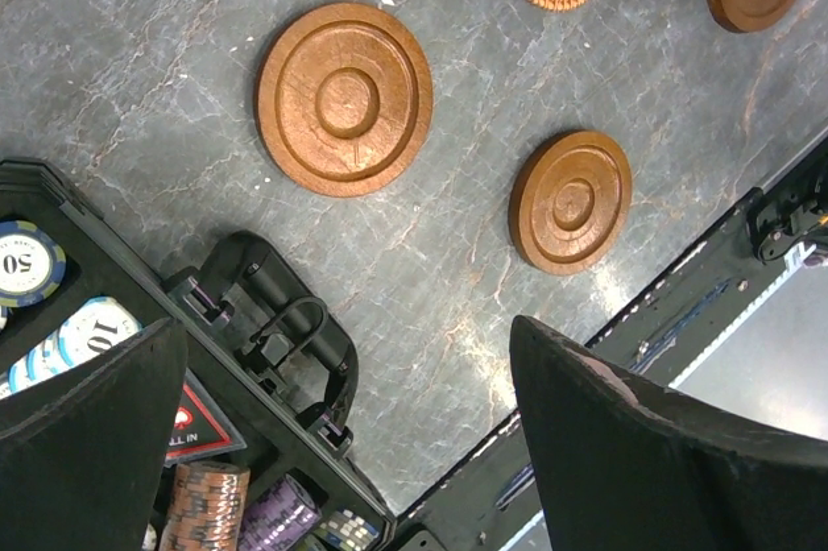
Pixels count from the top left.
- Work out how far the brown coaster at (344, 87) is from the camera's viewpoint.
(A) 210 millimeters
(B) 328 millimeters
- (B)
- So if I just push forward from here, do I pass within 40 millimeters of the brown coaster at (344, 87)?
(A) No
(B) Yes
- (A)
